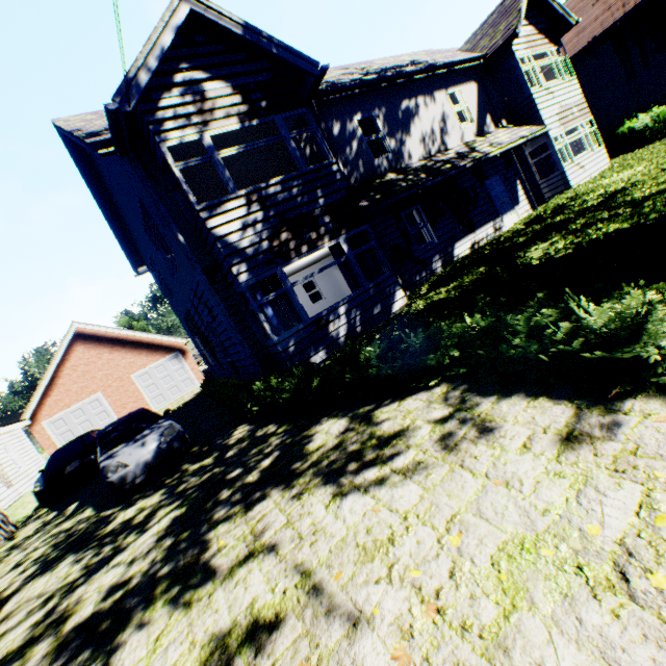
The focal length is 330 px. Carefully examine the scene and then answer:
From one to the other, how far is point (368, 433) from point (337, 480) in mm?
857

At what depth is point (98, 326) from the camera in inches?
882

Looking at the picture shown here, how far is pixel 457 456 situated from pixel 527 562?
1.22 metres

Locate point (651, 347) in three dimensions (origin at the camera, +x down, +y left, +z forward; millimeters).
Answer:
(128, -2909, 3037)

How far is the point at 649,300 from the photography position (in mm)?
3396

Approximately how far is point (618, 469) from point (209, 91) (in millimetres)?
10147

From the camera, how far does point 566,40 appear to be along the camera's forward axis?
22781 mm

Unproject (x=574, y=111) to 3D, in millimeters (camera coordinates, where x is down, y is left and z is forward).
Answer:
(-10236, -11199, 15414)

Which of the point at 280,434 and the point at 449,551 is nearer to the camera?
the point at 449,551

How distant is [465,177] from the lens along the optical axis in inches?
525

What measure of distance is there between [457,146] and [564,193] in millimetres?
5352

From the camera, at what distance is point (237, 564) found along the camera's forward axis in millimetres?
3453

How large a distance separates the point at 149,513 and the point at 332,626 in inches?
202

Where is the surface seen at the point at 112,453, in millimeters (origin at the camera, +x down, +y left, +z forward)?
(2916, 5339, 8078)

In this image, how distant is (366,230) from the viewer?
31.7 ft

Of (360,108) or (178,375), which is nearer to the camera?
(360,108)

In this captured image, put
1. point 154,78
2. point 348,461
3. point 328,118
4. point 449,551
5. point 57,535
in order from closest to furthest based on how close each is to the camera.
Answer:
point 449,551, point 348,461, point 154,78, point 57,535, point 328,118

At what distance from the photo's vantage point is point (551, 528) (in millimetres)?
2379

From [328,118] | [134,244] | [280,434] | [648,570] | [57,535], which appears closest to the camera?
[648,570]

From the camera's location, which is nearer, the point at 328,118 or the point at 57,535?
the point at 57,535

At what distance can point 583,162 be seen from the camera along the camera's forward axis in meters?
15.2

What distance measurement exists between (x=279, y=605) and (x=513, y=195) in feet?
54.6

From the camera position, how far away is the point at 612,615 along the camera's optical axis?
5.97 feet
